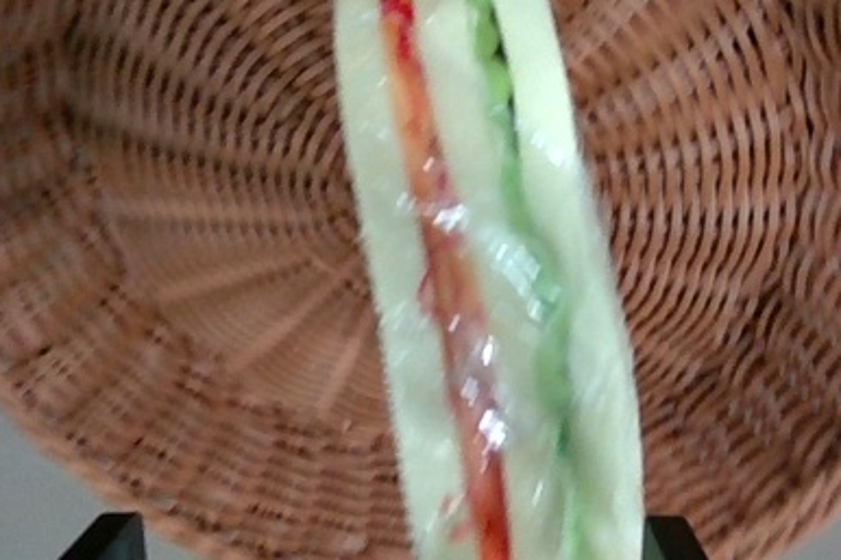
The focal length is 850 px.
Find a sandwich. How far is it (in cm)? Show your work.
Pixel: (497, 310)
Endpoints: (375, 302), (609, 263)
Size in the image = √((609 - 375)² + (302 - 263)²) = 237 px
Physical size ≈ 5.1 cm
Distance from the camera = focal length · physical size / size in the image = 850 · 5.1 / 237 = 18.3 cm
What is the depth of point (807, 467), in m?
0.237
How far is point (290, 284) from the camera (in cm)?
27.3
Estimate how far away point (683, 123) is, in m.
0.224
